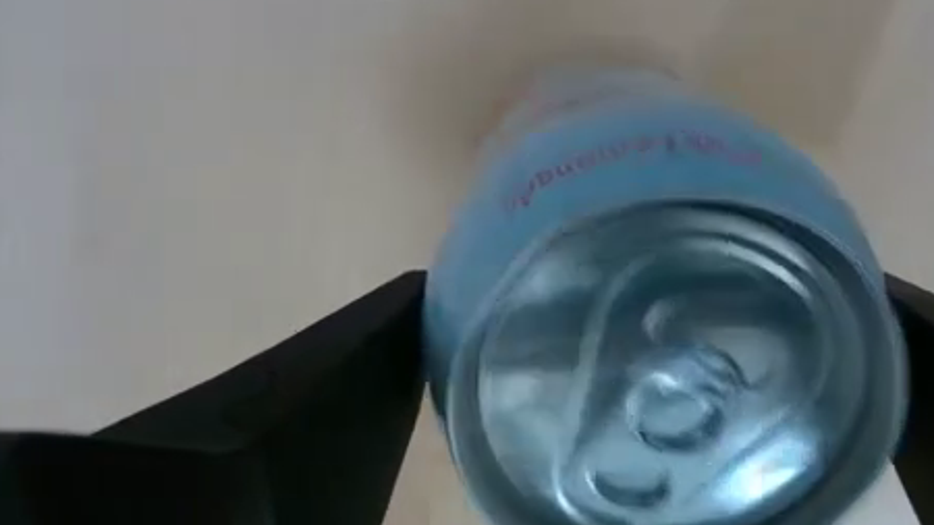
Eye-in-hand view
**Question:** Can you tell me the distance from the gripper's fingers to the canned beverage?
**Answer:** 32 millimetres.

